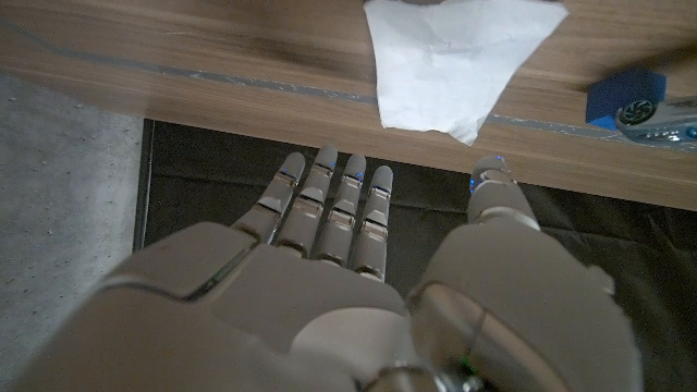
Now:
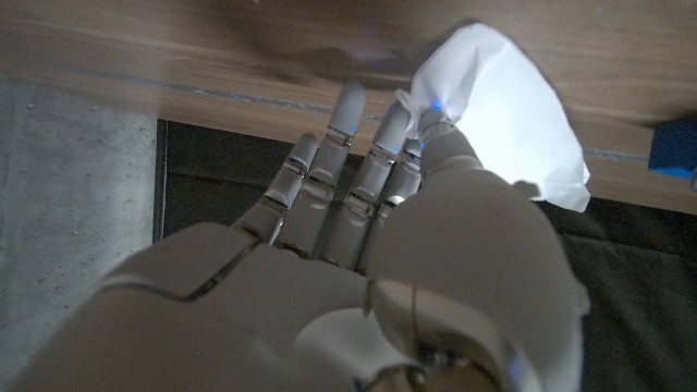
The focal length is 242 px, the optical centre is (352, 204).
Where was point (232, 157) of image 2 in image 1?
[220, 157]
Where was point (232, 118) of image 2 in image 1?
[223, 111]
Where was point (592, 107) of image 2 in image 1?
[540, 70]
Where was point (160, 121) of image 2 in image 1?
[147, 122]
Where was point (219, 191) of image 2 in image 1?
[206, 190]
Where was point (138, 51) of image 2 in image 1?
[143, 26]
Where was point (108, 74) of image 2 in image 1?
[104, 58]
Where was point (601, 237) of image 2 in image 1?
[568, 227]
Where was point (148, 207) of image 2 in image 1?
[129, 210]
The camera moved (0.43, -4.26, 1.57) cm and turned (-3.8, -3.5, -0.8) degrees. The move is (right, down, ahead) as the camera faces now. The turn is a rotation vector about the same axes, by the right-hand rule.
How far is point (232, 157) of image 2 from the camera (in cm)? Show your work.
Match in image 1: (220, 157)
Lens distortion: small
Corrected for the turn = (220, 157) rotated by (3.8, 3.5, 0.8) degrees = (238, 140)
Parallax in y = 140 - 157 = -17 px
Pixels from centre = 140 - 204 = -64 px
Depth = (focal length · move down - pixels from centre · move ahead) / parallax = (242 · (-4.26) - (-64) · 1.57) / (-17) = (-1030.92 - (-100.48)) / (-17) = -930.44 / (-17) = 54.7 cm
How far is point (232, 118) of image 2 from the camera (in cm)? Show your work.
Match in image 1: (223, 111)
Lens distortion: small
Corrected for the turn = (223, 111) rotated by (3.8, 3.5, 0.8) degrees = (240, 94)
Parallax in y = 94 - 118 = -24 px
Pixels from centre = 94 - 204 = -110 px
Depth = (focal length · move down - pixels from centre · move ahead) / parallax = (242 · (-4.26) - (-110) · 1.57) / (-24) = (-1030.92 - (-172.7)) / (-24) = -858.22 / (-24) = 35.8 cm
